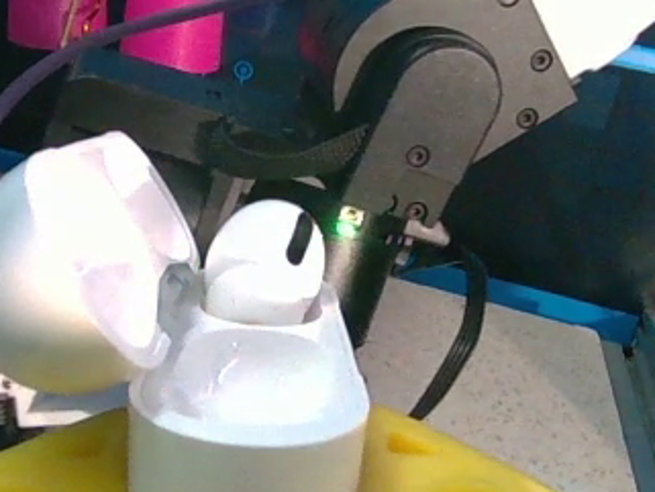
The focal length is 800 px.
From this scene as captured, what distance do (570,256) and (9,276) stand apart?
69.8 centimetres

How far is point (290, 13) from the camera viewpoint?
0.675 metres

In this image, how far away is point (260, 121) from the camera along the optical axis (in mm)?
245

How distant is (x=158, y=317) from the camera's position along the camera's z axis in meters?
0.072

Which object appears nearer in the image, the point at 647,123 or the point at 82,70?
the point at 82,70

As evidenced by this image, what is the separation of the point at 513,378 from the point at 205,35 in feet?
1.122

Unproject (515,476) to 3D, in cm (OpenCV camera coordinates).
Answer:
(1.7, 2.1, 7.7)

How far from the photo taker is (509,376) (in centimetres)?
58.7

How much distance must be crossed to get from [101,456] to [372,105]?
0.532 ft

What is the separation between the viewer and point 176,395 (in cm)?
6.6

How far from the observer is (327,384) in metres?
0.069

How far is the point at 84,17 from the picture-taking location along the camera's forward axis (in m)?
0.594

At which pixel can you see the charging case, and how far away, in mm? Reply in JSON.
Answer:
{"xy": [252, 427], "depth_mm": 64}

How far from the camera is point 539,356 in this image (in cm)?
61.8

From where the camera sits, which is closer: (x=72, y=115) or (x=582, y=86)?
(x=72, y=115)

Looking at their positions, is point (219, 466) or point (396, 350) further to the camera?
point (396, 350)

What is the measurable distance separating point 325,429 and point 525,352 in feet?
1.891

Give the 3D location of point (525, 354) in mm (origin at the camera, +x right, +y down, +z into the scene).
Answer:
(143, 78, 617)
